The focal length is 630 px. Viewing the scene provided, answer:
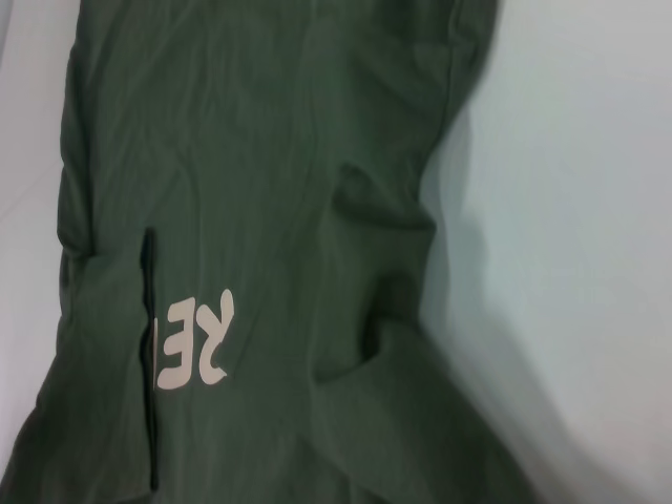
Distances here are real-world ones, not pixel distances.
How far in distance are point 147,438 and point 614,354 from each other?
28.1 cm

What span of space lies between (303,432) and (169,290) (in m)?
0.171

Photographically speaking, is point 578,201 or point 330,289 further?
point 330,289

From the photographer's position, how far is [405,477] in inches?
9.01

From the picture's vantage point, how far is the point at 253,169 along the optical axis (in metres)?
0.372

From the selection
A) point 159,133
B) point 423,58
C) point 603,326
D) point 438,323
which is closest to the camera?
point 603,326

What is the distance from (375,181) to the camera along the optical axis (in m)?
0.282

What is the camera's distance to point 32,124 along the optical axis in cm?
79.4

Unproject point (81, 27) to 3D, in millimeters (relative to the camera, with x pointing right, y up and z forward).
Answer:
(-275, 240, 678)

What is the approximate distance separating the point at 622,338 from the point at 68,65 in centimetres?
62.7

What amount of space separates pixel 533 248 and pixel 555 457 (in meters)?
0.069

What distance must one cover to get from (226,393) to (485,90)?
0.198m

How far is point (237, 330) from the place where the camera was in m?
0.342

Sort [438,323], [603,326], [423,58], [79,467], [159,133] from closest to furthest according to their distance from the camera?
[603,326]
[438,323]
[423,58]
[79,467]
[159,133]

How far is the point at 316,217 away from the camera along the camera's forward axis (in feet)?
1.029

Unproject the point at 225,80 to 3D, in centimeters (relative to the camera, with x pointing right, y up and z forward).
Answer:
(-7.8, 11.7, 42.8)

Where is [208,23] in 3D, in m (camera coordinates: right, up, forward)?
(-0.098, 0.170, 0.471)

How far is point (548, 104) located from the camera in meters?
0.234

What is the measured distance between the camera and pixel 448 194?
10.17 inches

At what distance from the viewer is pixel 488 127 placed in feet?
0.826

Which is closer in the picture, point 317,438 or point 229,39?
point 317,438

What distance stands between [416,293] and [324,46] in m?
0.161

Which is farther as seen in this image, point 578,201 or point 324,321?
point 324,321
